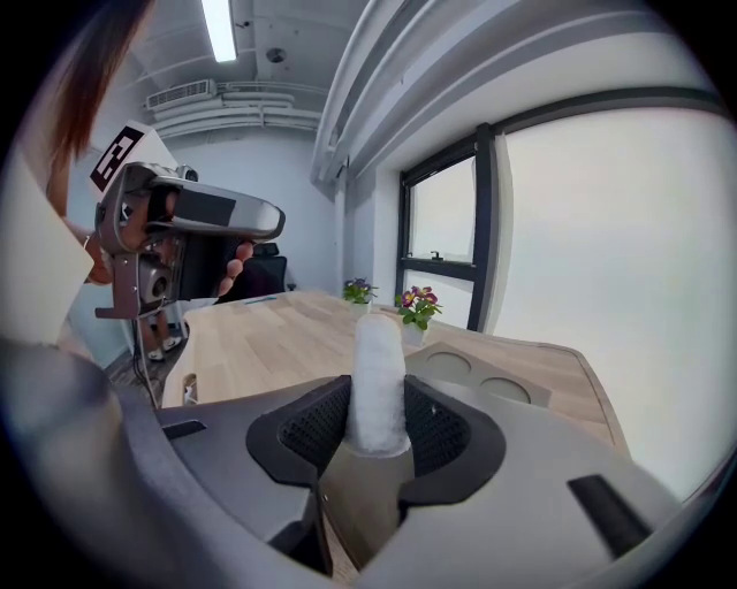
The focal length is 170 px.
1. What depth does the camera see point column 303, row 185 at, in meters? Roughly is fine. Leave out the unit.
2.02
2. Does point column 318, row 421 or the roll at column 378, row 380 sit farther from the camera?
roll at column 378, row 380
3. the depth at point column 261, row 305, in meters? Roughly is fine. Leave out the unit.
0.73
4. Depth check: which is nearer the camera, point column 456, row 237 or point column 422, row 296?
point column 422, row 296
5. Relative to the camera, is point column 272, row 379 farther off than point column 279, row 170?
nope
